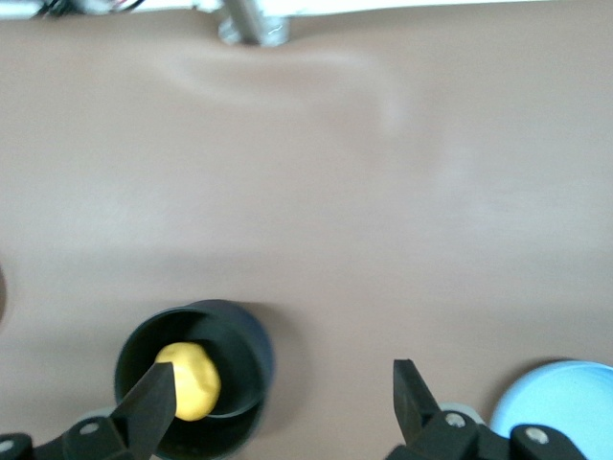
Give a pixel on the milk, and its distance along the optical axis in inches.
No milk visible

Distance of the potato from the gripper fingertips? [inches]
13

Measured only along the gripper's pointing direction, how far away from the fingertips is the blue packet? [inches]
Not in frame

